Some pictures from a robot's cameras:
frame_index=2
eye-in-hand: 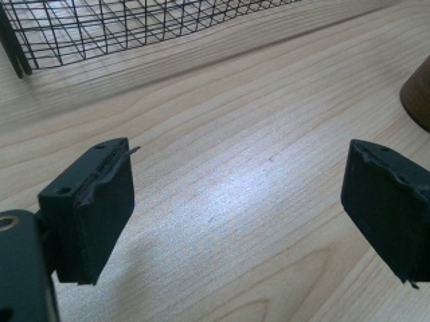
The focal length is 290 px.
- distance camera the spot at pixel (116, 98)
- Approx. 0.173 meters
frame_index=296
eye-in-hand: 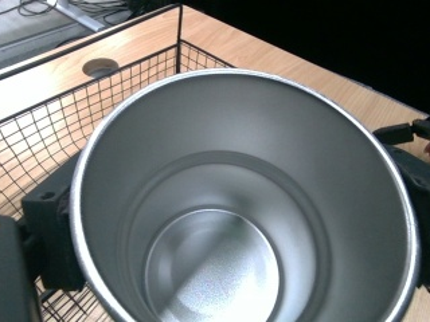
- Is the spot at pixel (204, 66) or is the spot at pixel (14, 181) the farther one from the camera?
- The spot at pixel (204, 66)
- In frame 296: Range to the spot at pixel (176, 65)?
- Approx. 0.364 meters
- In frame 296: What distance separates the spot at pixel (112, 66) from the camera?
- Approx. 0.429 meters
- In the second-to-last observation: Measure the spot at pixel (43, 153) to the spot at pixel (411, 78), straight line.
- Approx. 0.241 meters
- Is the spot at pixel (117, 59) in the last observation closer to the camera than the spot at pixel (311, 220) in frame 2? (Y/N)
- N
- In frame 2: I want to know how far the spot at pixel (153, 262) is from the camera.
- Approx. 0.125 meters
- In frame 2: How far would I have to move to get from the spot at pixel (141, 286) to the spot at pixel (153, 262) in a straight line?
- Approx. 0.011 meters
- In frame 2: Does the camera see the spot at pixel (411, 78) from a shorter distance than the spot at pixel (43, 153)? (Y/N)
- N
